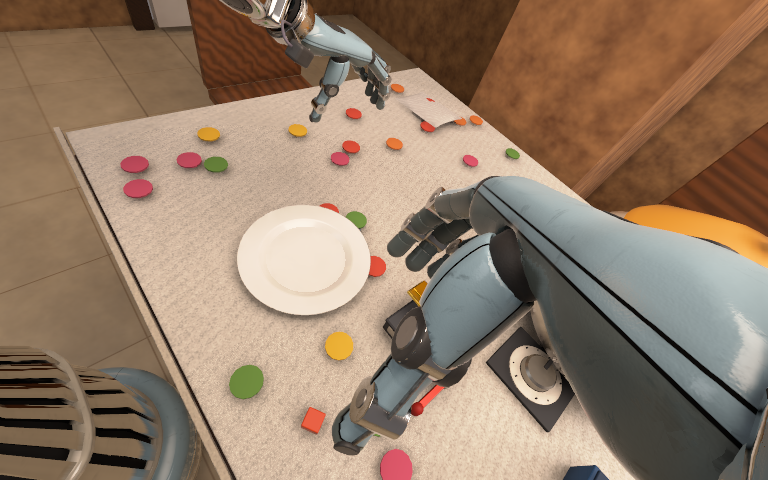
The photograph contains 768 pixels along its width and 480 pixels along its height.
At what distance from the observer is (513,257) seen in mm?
99

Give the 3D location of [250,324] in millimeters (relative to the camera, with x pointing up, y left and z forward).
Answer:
(-147, 232, 568)

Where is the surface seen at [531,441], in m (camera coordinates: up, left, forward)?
(-0.349, -0.255, 0.565)

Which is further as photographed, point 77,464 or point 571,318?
point 77,464

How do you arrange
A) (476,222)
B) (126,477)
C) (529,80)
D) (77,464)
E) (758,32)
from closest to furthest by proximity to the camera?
(476,222) → (77,464) → (126,477) → (529,80) → (758,32)

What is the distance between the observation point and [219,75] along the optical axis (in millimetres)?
1341

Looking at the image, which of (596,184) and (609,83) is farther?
(596,184)

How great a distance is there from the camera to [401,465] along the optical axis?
48.6cm

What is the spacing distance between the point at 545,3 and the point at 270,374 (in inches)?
47.44

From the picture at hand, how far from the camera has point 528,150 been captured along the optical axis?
1179 mm

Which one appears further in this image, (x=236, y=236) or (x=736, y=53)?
(x=736, y=53)

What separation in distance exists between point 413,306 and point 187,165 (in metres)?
0.580

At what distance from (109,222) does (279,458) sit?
20.75 inches

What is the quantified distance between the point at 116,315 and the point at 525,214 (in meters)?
1.548

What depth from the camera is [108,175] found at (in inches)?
26.57

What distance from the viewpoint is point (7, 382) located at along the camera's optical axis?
50.9 centimetres

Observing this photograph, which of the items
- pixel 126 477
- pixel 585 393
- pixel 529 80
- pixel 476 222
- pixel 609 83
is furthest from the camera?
pixel 529 80

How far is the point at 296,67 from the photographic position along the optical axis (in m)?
1.540

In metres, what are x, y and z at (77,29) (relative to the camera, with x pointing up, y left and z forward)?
(1.382, 2.012, 2.146)

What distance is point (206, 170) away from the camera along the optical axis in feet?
2.440

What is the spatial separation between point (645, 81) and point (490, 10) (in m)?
1.919

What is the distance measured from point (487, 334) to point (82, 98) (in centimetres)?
253.2

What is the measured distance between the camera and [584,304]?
6.4 cm
